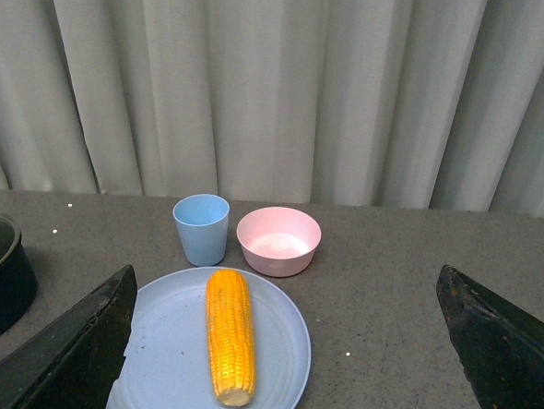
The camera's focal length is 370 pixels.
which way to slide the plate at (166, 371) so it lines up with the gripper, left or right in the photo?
right

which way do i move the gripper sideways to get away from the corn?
right

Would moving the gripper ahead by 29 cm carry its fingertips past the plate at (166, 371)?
yep

